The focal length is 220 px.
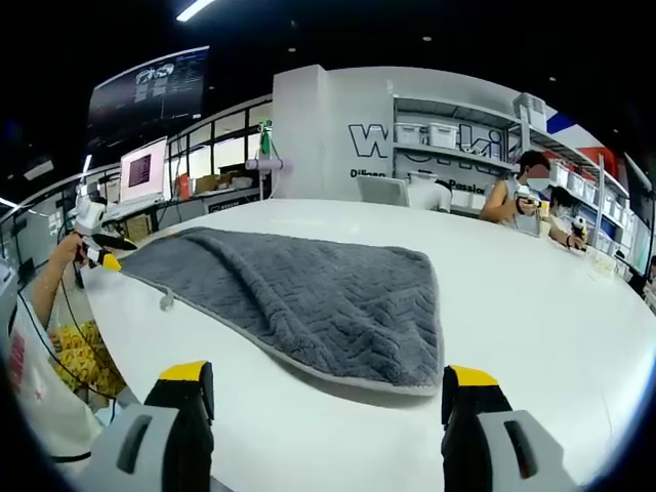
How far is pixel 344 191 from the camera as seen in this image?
277.6cm

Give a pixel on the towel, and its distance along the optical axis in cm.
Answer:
(308,287), 28.1 cm

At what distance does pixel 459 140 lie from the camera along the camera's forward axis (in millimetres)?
2013

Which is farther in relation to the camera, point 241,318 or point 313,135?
point 313,135

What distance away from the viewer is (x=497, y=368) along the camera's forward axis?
0.146m

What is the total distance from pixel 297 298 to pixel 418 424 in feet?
0.618

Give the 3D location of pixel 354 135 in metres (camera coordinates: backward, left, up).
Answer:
(-2.444, -0.330, 1.672)

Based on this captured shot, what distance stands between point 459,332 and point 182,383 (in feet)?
0.837

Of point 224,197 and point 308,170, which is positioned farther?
point 308,170

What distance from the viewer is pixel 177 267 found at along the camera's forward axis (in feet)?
1.127

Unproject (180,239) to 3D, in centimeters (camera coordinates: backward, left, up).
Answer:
(-48.4, 40.1, 6.7)

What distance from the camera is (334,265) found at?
34.3cm

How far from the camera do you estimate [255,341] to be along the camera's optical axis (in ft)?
0.646

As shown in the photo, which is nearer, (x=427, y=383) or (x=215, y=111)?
(x=427, y=383)

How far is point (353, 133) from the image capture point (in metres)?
2.437

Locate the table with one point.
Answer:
(533, 297)

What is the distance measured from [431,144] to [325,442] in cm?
222.2

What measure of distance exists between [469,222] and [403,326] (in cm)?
84.1

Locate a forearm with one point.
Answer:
(51,282)

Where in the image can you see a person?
[523,195]

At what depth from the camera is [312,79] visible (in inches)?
81.97
